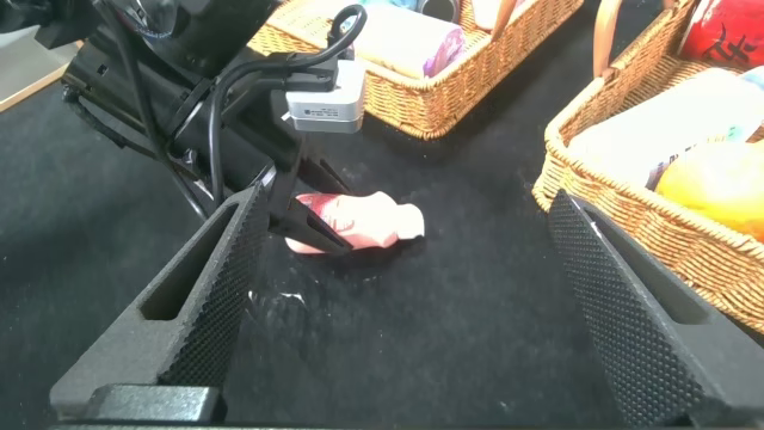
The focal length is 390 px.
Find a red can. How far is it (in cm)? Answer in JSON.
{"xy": [722, 41], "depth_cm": 34.0}
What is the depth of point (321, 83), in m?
0.217
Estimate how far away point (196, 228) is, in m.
0.382
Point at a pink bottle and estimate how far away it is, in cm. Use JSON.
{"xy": [375, 221], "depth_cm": 31.0}
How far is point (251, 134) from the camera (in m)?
0.243
